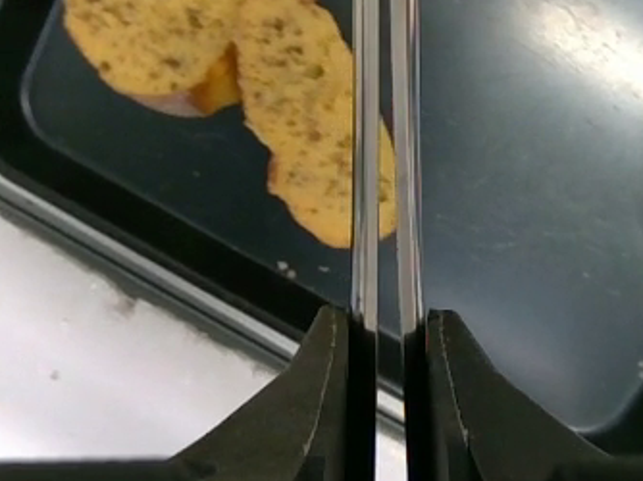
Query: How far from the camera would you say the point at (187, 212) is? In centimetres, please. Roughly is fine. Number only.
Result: 35
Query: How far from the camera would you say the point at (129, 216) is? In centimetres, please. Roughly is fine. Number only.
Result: 35
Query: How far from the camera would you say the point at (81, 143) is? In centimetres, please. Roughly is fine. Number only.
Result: 35
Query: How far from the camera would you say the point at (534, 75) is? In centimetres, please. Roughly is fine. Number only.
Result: 31
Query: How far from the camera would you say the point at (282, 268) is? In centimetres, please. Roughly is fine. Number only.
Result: 35
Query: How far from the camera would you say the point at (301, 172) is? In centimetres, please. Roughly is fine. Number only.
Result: 29
